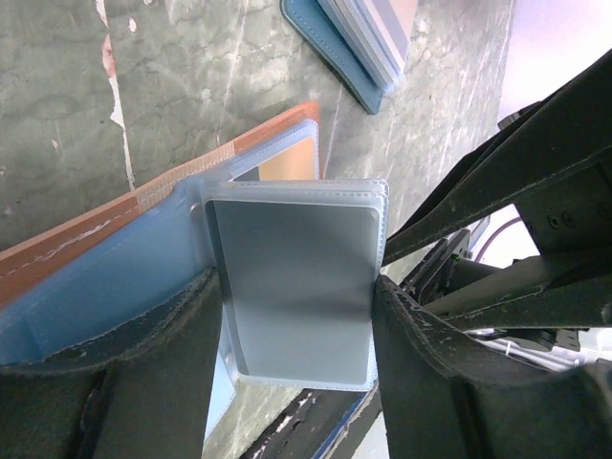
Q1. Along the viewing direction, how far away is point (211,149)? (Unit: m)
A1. Estimated at 0.149 meters.

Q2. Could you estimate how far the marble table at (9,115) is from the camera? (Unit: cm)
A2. 9.6 centimeters or so.

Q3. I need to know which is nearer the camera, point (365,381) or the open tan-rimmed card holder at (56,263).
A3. It's the open tan-rimmed card holder at (56,263).

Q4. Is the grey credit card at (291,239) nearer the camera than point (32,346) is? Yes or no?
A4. No

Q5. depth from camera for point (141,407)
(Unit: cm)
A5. Roughly 7.1 centimeters from the viewpoint.

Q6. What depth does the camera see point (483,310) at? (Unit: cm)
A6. Close to 13.1 centimeters.

